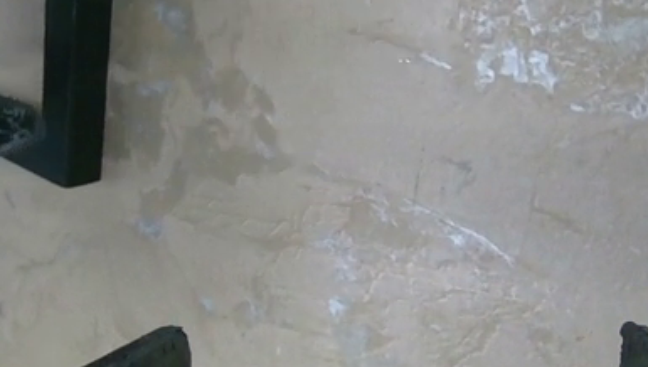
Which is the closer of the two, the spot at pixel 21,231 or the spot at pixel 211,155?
The spot at pixel 211,155.
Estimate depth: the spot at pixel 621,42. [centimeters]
22.3 cm.
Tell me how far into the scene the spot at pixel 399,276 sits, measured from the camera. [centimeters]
28.8 cm.
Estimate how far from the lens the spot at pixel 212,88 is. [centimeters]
32.7 cm.
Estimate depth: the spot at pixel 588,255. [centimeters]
24.1 cm.
